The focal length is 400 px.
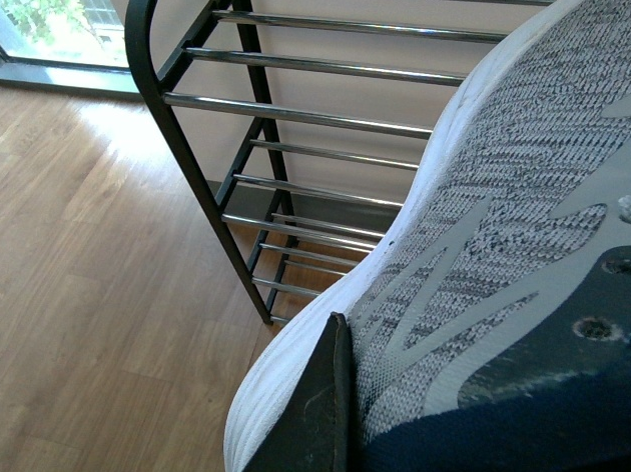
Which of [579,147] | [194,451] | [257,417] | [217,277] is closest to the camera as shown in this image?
[579,147]

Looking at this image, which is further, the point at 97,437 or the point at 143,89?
the point at 97,437

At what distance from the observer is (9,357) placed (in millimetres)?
702

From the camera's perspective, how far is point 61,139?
1024 millimetres

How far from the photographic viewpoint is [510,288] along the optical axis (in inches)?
2.77

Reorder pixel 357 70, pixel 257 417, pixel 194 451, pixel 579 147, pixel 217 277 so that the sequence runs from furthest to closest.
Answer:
pixel 217 277
pixel 194 451
pixel 357 70
pixel 257 417
pixel 579 147

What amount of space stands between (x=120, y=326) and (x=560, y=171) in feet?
2.531

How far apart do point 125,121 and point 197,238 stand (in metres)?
0.459

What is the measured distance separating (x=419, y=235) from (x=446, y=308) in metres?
0.028

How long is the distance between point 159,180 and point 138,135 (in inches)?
7.06

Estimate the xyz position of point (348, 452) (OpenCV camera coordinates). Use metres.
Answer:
(0.005, 0.033, 0.060)

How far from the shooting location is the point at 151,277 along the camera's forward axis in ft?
2.534

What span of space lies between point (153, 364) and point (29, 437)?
0.212 m

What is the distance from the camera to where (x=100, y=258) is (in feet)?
2.662

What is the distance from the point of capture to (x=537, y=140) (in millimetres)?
98

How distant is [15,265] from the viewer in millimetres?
821

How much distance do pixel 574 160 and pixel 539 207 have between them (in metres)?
0.016

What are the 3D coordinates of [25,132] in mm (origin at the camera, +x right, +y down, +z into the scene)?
(-770, -275, 1049)

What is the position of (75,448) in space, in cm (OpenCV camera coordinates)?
(-37.1, 32.9, 60.5)

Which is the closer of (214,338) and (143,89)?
(143,89)

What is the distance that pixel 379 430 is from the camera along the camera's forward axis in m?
0.064

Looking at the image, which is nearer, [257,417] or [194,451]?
[257,417]

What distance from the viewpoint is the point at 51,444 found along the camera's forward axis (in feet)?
2.008
